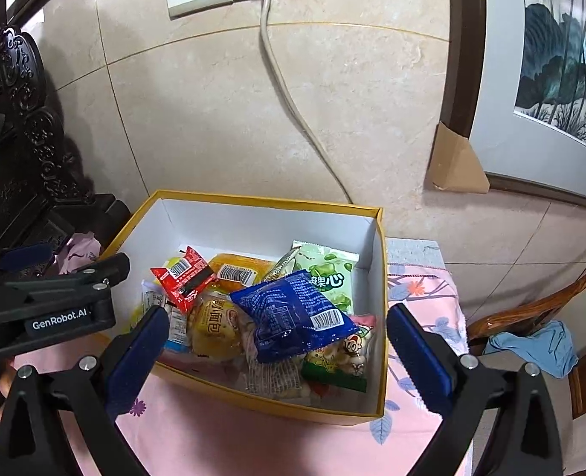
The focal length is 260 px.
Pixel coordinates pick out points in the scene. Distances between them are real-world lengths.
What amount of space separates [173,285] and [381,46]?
1.219 feet

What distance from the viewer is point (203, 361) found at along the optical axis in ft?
0.789

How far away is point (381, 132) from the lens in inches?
12.51

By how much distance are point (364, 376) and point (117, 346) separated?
212mm

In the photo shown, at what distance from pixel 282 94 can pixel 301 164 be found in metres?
0.108

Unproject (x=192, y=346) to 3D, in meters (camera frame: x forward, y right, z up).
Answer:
(0.251, -0.107, -0.118)

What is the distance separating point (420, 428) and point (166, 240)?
0.451m

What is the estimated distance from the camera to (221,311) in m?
0.267

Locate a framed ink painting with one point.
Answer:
(558, 80)

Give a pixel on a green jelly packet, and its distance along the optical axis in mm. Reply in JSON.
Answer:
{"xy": [329, 273], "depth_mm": 323}

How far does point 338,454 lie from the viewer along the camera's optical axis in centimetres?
20.9

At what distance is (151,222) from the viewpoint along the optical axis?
0.353m

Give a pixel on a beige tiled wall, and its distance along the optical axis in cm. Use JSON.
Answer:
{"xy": [213, 123], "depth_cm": 33.1}

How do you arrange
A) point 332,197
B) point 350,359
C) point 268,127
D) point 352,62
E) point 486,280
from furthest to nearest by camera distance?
point 486,280
point 332,197
point 268,127
point 352,62
point 350,359

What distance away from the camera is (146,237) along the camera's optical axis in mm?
344

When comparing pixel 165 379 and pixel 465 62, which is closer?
pixel 465 62

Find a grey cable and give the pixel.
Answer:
[295, 114]

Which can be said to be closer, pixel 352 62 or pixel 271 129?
pixel 352 62

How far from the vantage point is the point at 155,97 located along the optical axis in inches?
11.90

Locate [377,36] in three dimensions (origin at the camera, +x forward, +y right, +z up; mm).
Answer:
(227, 103, 233)

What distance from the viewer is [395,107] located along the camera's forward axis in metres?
0.290

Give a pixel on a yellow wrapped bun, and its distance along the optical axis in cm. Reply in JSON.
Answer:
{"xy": [218, 324], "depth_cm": 25.5}
